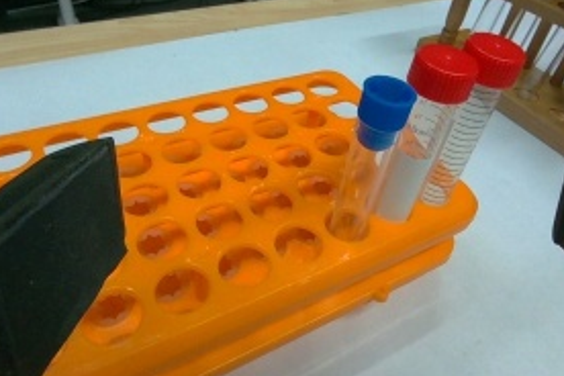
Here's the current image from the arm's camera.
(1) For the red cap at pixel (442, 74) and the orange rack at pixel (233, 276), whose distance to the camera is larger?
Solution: orange rack
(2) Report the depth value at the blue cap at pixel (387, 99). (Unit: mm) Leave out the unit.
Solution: 131
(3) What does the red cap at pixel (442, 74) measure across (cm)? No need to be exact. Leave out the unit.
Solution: 2
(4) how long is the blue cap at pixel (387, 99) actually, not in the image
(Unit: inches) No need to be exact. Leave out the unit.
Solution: 1
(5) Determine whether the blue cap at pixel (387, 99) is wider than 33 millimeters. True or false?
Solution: False
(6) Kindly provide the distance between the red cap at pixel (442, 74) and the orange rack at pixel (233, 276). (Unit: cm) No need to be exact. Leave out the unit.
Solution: 10
